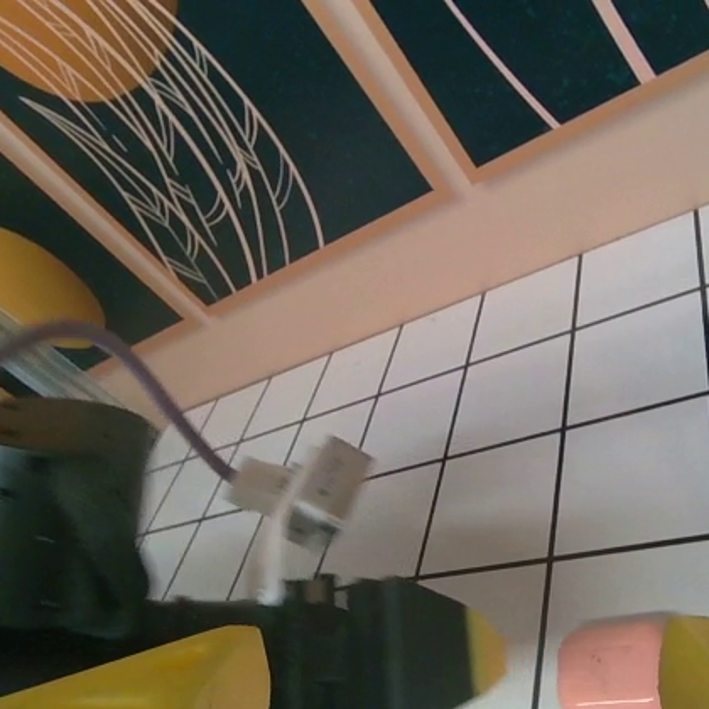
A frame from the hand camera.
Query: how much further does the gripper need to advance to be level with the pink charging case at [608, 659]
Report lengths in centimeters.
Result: about 15.7 cm
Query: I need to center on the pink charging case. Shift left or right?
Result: right
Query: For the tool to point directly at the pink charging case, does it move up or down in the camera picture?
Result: down
